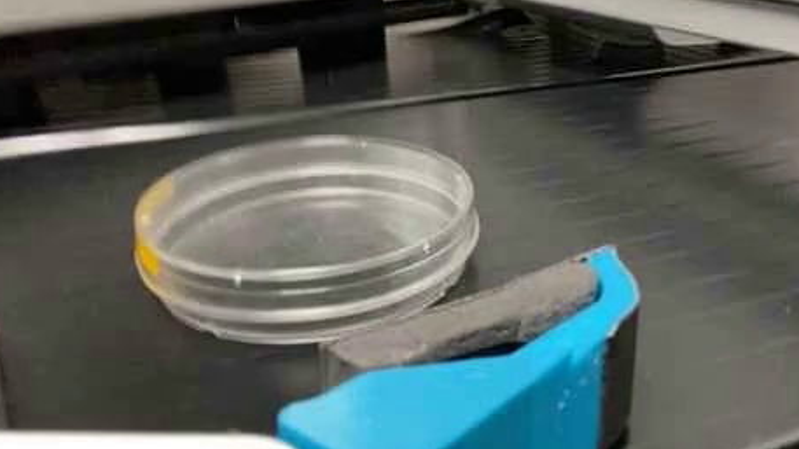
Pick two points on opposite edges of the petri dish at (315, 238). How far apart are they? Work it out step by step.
Physical size ≈ 8.7 cm
Edges: (135, 240), (476, 240)
Size in pixels = 476 − 135 = 341 px
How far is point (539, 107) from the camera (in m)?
0.373
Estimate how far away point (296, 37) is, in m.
0.422
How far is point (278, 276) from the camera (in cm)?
18.7
